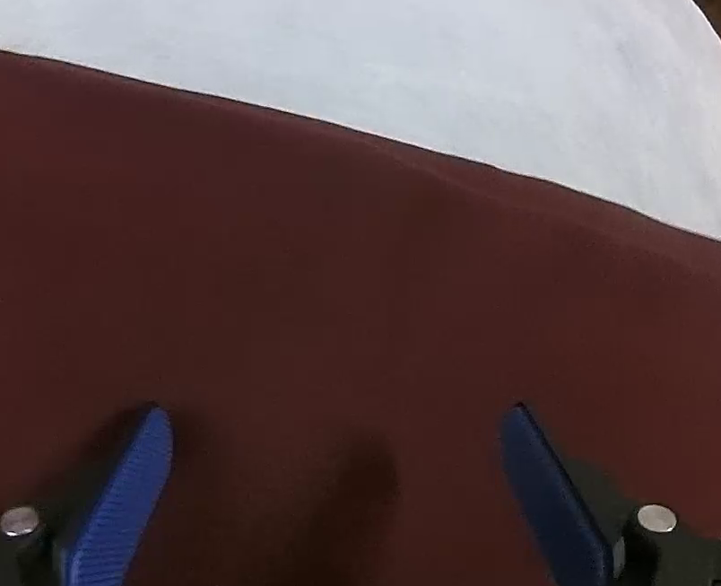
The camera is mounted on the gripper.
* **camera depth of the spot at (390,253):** 18.5 cm.
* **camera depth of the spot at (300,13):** 24.3 cm.
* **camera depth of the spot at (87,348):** 13.0 cm.
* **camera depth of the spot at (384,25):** 26.8 cm.
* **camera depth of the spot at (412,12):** 28.6 cm.
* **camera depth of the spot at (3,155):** 13.6 cm.
